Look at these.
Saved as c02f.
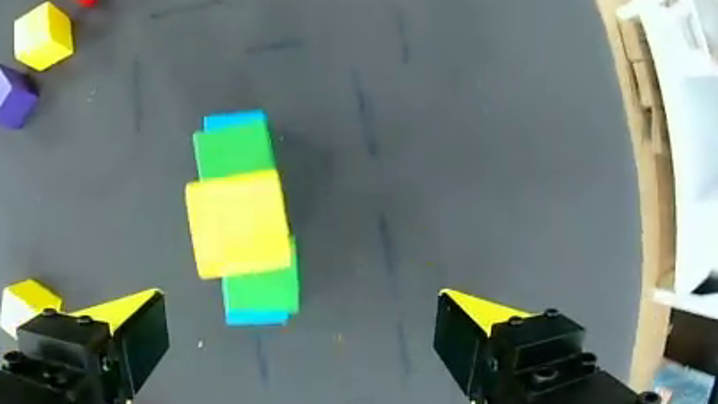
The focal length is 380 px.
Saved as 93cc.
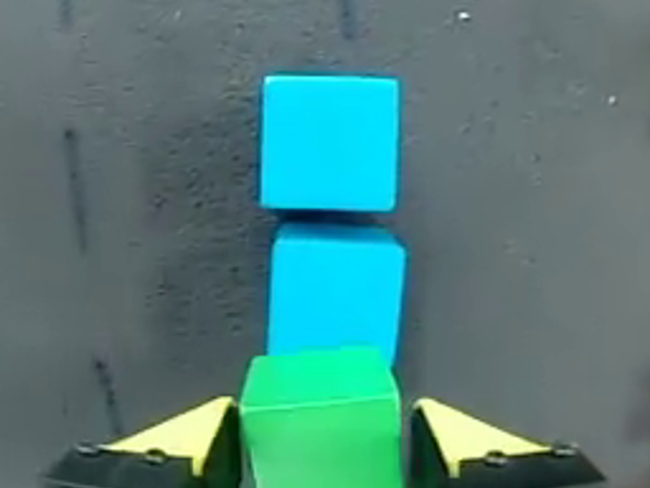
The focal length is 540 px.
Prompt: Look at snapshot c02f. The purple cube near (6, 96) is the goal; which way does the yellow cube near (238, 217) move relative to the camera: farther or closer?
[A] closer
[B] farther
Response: B

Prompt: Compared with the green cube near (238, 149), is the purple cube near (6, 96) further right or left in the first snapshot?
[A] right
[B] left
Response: B

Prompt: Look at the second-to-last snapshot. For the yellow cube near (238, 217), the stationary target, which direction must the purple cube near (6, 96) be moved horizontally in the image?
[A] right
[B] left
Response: A

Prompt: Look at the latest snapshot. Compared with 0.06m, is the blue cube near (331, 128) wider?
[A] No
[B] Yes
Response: A

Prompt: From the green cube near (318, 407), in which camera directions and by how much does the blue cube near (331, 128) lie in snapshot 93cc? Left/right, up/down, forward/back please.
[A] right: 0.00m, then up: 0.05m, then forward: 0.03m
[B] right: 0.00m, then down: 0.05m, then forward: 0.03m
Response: A

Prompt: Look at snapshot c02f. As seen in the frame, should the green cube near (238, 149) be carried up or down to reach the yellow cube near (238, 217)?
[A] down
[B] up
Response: A

